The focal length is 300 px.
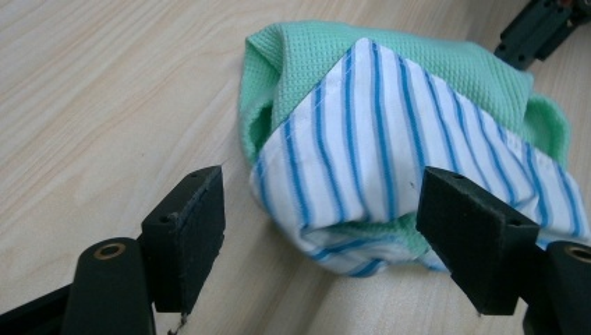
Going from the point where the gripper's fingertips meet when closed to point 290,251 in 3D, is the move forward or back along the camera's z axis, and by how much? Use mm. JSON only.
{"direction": "forward", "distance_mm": 26}

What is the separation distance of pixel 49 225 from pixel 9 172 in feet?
0.11

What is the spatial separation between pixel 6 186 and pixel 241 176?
10.6 cm

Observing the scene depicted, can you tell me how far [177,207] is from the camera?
71 millimetres

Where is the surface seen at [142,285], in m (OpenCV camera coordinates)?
(-0.029, 0.022, 0.056)

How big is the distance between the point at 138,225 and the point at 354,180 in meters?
0.10

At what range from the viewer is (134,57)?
17.0 centimetres

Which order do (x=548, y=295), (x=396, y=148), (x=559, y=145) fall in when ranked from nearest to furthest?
1. (x=548, y=295)
2. (x=396, y=148)
3. (x=559, y=145)

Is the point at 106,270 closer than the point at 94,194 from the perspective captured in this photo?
Yes

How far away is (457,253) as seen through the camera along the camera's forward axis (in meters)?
0.08

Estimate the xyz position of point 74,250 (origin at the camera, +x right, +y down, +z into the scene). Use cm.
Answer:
(-9.6, 3.6, 13.0)

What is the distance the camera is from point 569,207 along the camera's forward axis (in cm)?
12.5

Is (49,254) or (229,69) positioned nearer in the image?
(49,254)

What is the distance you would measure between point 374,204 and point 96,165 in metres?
0.13

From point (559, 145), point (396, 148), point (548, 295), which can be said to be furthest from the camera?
point (559, 145)

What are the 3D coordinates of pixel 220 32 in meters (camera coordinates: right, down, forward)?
(-0.046, -0.082, 0.184)

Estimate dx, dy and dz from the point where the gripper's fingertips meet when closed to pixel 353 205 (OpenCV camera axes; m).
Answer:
(0.013, 0.008, 0.006)

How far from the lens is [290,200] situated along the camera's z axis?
4.62 inches

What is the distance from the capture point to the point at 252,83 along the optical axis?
165 millimetres

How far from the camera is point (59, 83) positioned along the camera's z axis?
159 mm

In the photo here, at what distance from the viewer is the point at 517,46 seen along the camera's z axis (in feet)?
0.54

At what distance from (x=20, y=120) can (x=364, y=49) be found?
172 millimetres

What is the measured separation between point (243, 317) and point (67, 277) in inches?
2.98

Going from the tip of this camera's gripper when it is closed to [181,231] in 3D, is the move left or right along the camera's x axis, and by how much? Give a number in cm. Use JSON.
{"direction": "left", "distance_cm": 3.5}

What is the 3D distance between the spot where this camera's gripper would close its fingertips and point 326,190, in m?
0.006

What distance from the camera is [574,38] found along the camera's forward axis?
8.48 inches
